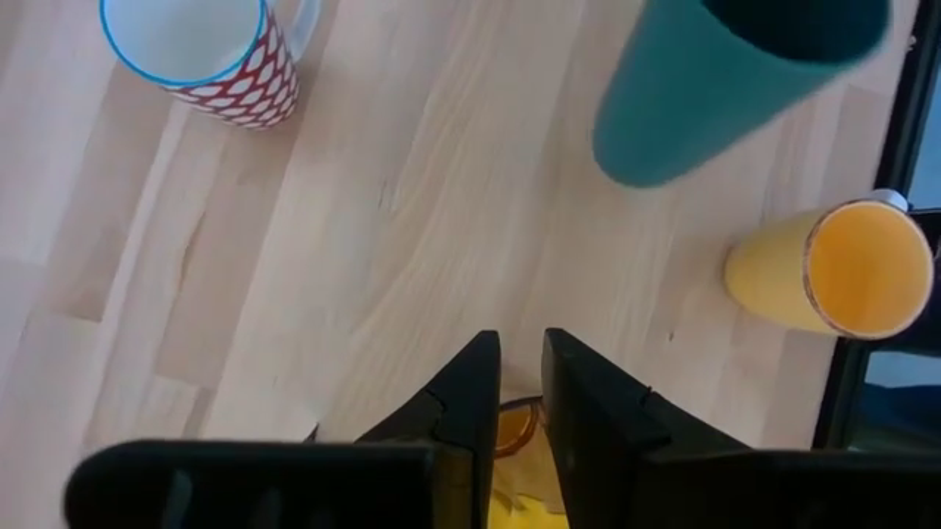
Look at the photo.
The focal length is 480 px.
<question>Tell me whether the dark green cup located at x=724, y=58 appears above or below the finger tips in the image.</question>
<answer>Above.</answer>
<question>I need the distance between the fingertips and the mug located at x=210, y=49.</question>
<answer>26.6 centimeters.</answer>
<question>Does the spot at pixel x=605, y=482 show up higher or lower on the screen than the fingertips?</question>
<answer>Lower.</answer>
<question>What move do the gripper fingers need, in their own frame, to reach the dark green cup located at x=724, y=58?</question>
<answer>Right 7.9 centimeters / up 6.9 centimeters / forward 8.8 centimeters.</answer>
